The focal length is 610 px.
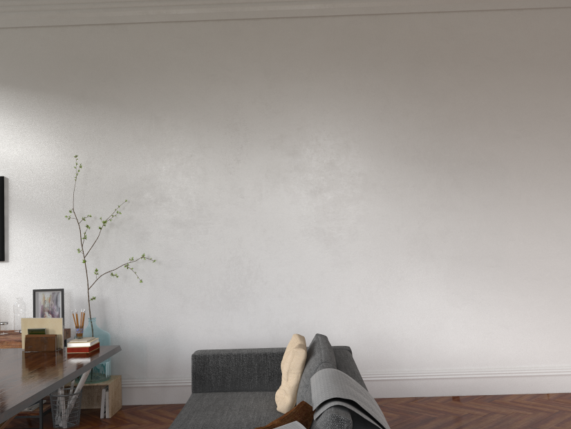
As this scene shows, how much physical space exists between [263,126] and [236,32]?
0.96 meters

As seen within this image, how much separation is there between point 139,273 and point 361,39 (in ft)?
10.2

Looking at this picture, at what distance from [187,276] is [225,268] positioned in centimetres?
37

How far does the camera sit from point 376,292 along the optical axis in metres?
5.80

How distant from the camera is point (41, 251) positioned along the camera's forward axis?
232 inches

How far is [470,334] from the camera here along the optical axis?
5.77 metres

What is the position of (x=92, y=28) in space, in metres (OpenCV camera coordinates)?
(-1.88, -1.82, 5.98)

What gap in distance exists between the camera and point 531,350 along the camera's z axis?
5.75m

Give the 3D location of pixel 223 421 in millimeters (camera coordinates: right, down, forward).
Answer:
(-382, 1278, 3795)

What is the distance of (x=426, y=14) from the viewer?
591 cm

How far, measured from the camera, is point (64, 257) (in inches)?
232

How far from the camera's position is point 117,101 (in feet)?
19.5

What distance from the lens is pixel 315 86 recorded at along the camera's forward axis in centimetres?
590

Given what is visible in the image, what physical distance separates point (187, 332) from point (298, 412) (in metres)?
3.30

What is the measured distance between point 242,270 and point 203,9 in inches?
100

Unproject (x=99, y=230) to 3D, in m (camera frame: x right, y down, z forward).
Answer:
(-1.79, 0.15, 5.89)

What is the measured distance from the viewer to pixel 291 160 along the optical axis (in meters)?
5.88

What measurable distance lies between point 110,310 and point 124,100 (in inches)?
79.4
